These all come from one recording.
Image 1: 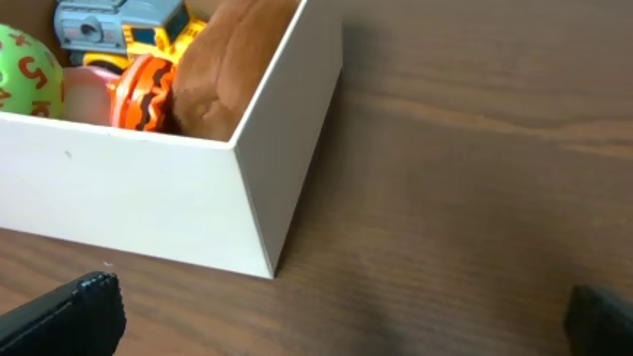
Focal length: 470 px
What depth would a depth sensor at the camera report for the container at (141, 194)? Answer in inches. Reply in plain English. Roughly 8.4 inches.
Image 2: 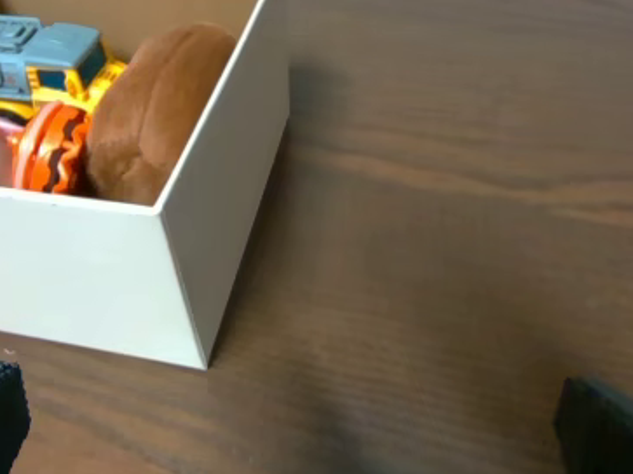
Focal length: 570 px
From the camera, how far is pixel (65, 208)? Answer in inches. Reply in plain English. That's 6.8 inches.
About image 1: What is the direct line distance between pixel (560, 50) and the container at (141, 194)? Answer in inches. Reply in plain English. About 12.9 inches apart.
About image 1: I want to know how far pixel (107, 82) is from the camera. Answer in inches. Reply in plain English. Roughly 10.9 inches from the viewpoint.
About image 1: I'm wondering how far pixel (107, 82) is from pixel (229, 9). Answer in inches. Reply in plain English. That's roughly 3.3 inches.
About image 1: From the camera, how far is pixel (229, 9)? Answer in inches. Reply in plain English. About 10.6 inches from the camera.
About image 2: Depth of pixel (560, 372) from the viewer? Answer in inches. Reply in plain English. It's roughly 9.9 inches from the lens.
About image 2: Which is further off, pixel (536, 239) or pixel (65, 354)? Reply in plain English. My answer is pixel (536, 239).
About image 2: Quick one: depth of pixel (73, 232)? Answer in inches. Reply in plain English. I'd say 7.2 inches.
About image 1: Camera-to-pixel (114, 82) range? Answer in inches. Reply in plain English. The depth is 10.8 inches.
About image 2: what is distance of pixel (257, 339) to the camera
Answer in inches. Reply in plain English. That's 10.2 inches.
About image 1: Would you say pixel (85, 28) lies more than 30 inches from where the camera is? nope
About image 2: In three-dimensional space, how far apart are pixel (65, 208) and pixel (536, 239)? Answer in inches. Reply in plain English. The distance is about 9.0 inches.
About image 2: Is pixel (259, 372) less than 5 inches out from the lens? nope
